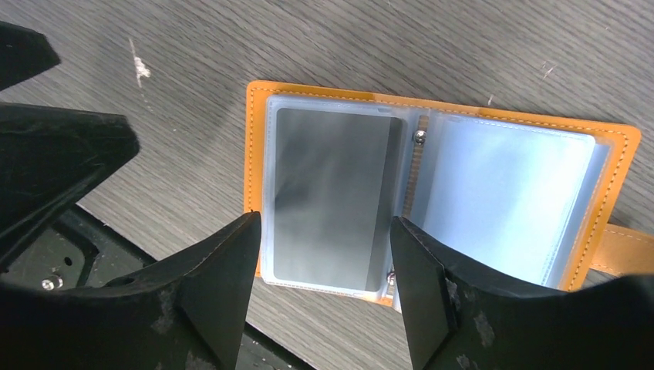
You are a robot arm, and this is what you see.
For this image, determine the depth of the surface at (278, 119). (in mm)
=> The camera is 147 mm from the surface at (278, 119).
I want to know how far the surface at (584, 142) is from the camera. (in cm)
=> 12.5 cm from the camera.
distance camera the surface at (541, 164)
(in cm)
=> Its depth is about 12.9 cm.
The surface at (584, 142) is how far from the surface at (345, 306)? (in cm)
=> About 13.3 cm apart.
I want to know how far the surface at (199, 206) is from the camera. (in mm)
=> Somewhere near 184 mm.
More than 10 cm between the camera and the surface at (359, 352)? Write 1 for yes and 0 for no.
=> 1
